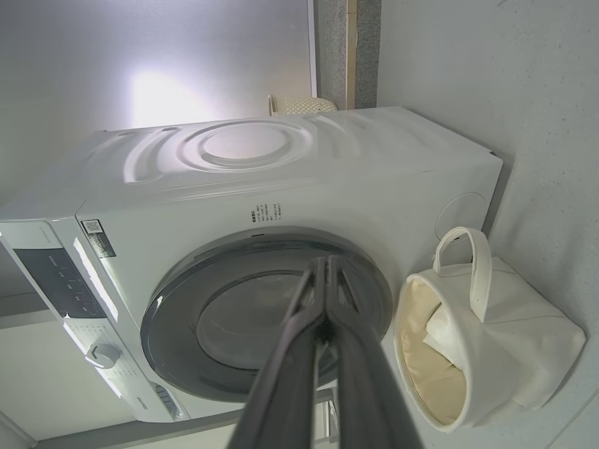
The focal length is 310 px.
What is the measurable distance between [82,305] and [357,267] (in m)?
0.47

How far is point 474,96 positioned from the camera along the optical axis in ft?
2.08

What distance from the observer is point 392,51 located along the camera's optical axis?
1.00 m

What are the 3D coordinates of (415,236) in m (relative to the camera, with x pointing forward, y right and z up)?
(0.573, 0.222, -0.024)

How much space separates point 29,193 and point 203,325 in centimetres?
36.0

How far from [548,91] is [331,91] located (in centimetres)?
90.0

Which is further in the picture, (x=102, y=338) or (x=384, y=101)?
(x=384, y=101)

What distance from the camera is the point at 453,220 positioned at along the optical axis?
56.7 cm

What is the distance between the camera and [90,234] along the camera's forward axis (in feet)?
1.54

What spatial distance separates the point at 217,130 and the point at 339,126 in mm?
279

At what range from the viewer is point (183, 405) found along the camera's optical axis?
0.73 metres

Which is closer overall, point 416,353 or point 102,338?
point 102,338

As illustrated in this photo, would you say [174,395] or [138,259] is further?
[174,395]

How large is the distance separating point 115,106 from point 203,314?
1070 millimetres

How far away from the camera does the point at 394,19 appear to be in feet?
3.17

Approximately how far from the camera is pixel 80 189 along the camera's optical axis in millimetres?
501

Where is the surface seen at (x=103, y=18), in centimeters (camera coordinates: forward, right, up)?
(110.5, -69.1, 72.7)

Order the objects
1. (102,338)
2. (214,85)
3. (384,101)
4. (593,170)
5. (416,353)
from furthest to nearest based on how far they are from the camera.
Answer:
(214,85) > (384,101) > (416,353) > (102,338) > (593,170)

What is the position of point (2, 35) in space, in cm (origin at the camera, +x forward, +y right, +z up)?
(103.2, -98.2, 62.5)

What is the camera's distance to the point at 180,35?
1.18 metres

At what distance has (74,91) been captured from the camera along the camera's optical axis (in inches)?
47.29

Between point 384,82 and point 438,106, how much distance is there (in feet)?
1.21

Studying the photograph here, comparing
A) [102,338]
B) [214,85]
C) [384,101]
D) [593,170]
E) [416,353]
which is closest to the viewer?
[593,170]
